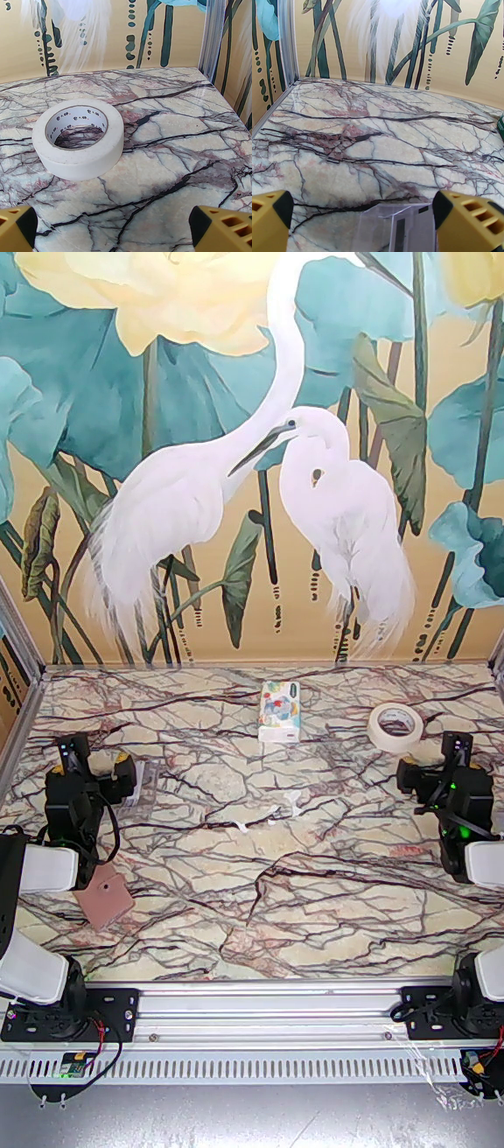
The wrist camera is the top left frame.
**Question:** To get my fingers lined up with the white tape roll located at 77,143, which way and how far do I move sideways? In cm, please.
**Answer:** left: 5.5 cm

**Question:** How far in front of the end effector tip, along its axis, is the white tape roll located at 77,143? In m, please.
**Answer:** approximately 0.148 m

